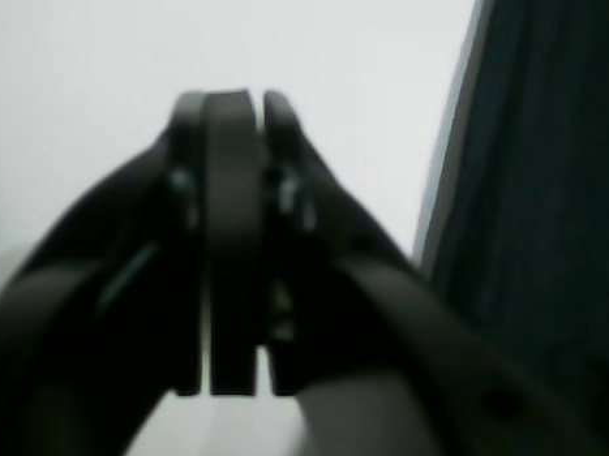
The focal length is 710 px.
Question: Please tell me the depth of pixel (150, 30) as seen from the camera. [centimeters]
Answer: Somewhere near 22.4 centimeters.

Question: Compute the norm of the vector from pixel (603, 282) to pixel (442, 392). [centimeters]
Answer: My estimate is 17.7 centimeters.

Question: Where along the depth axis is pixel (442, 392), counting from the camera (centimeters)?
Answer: Close to 6.7 centimeters.

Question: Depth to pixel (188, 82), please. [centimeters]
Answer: About 22.3 centimeters from the camera.

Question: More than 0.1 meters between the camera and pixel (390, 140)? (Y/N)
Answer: Y

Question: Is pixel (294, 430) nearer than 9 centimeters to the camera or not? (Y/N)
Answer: N

